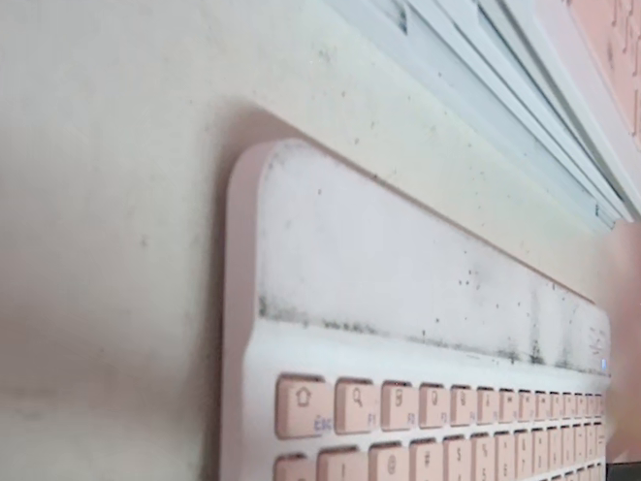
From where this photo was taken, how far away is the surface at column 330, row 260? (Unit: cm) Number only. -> 12.2
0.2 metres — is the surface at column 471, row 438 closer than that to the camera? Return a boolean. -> True
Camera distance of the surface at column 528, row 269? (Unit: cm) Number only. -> 21.6
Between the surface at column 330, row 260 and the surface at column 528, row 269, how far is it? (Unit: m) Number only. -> 0.116
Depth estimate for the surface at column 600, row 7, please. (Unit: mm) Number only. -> 189
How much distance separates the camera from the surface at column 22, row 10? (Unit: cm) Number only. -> 8.3
